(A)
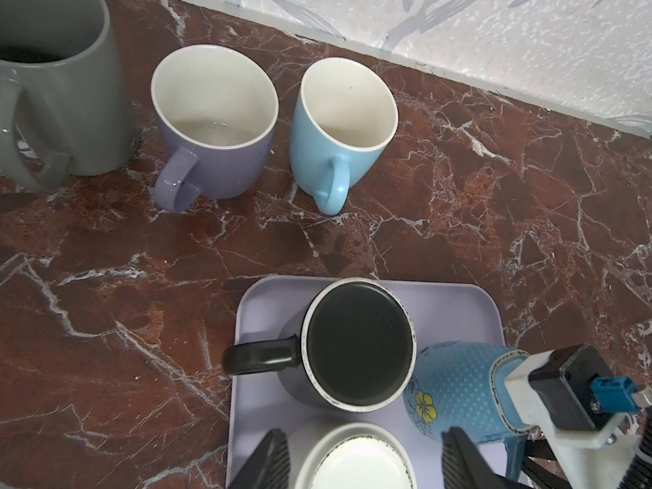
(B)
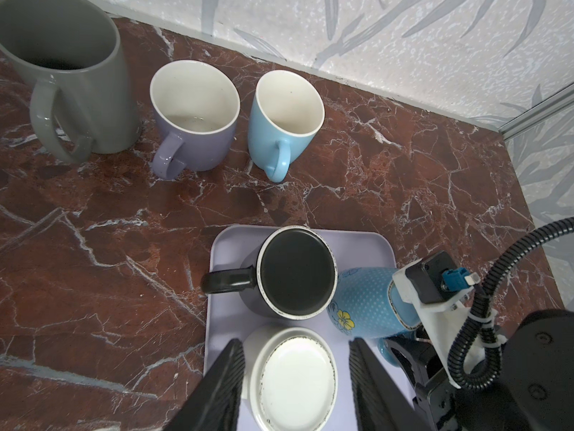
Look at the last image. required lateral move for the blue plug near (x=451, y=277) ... Right
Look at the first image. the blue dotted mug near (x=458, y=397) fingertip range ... 8 inches
